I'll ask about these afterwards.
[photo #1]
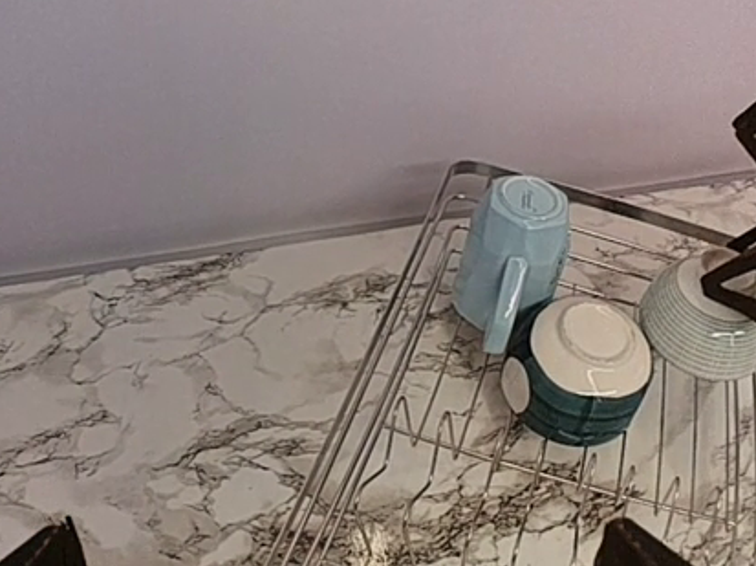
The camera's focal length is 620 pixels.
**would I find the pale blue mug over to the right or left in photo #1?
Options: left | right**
right

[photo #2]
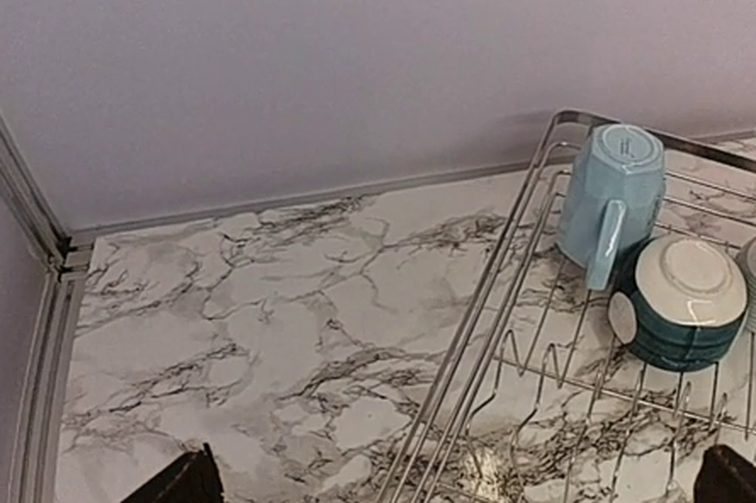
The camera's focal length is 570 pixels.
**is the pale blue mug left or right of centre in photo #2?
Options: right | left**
right

